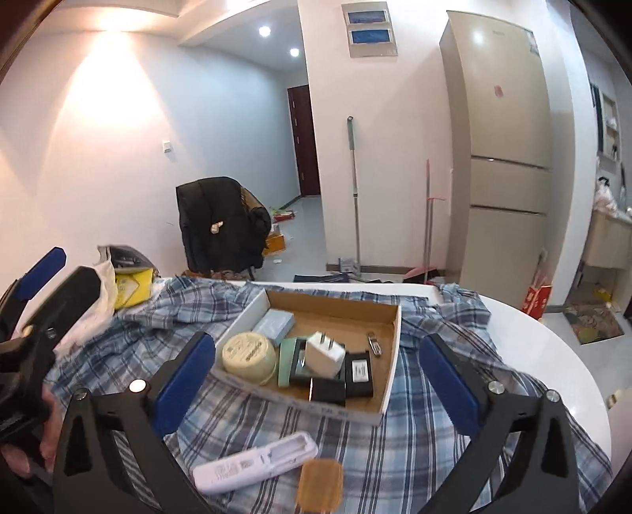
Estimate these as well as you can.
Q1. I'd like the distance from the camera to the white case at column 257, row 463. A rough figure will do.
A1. roughly 18 cm

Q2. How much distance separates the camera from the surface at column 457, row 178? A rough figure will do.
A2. roughly 124 cm

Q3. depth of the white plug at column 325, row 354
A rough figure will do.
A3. roughly 27 cm

